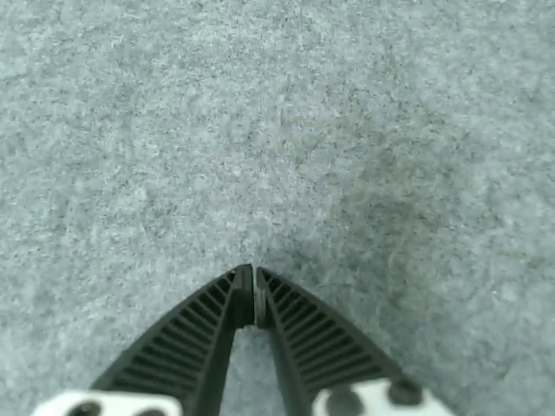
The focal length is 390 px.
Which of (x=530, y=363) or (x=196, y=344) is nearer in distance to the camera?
(x=196, y=344)

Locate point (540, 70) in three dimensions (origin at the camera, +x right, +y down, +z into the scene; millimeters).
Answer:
(136, -71, 200)

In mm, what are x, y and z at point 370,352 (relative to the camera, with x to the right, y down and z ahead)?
(21, 32, 88)

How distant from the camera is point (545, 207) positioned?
0.175m

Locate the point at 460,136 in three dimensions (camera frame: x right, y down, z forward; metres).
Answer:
(0.087, -0.034, 0.186)

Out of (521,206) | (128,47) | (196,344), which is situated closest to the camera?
(196,344)

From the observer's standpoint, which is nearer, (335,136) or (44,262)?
(44,262)

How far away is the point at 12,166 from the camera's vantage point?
17.5 centimetres

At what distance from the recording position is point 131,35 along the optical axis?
0.201 metres

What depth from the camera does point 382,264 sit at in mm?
165

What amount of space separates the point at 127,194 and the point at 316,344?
0.116 meters

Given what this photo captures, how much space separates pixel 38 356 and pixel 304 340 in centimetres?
11.4

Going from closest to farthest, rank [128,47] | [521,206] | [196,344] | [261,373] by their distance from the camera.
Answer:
[196,344] → [261,373] → [521,206] → [128,47]

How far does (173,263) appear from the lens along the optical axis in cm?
16.3

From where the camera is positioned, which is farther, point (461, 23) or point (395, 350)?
point (461, 23)

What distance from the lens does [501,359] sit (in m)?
0.153

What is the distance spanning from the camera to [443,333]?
6.14 inches

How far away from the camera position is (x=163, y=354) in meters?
0.090

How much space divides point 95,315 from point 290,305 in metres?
0.089

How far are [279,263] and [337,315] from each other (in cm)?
6.4

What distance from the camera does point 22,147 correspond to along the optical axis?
0.179 meters

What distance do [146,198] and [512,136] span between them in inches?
6.79

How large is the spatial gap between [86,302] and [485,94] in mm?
205
